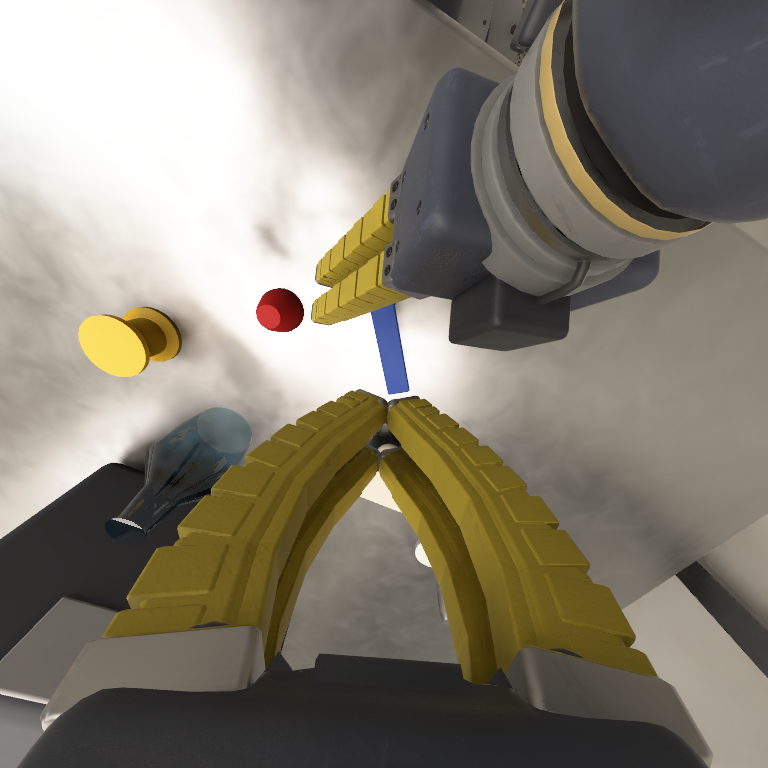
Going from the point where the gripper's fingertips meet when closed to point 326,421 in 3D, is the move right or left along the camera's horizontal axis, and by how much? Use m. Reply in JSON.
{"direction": "left", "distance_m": 0.021}

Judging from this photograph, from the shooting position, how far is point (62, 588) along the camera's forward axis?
0.848 feet

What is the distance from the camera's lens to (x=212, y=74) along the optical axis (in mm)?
219

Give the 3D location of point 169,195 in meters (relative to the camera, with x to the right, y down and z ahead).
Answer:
(-0.195, -0.171, 0.253)

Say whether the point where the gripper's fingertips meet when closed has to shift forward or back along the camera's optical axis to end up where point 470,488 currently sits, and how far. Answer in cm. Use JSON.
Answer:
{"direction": "back", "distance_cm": 5.9}

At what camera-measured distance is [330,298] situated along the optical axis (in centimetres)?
18.0

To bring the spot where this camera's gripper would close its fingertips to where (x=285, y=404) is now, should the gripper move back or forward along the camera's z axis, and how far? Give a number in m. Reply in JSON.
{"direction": "forward", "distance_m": 0.194}

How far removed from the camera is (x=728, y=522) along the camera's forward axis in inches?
15.55

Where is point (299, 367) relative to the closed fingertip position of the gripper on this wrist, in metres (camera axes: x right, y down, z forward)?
(-0.096, -0.045, 0.173)

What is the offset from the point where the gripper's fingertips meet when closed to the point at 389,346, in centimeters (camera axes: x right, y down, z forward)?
(0.6, -6.5, 14.8)

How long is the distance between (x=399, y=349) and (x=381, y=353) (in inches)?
0.77

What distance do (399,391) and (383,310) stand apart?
0.091 metres

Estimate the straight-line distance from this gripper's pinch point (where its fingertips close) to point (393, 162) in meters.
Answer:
0.235

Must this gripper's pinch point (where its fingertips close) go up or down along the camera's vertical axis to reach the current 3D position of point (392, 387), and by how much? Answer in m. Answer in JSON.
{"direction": "up", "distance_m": 0.022}

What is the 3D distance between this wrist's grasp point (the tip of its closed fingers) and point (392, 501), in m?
0.215

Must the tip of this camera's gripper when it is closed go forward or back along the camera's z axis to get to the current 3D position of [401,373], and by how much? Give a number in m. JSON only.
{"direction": "forward", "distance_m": 0.160}

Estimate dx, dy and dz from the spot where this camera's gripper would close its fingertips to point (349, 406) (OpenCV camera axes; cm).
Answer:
(-1.4, -1.6, -2.4)

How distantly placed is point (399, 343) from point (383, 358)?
24mm

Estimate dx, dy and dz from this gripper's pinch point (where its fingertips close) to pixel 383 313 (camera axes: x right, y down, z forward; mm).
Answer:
(0, -96, 134)

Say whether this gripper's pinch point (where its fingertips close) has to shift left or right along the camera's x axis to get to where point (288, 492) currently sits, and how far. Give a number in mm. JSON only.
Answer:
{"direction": "left", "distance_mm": 25}
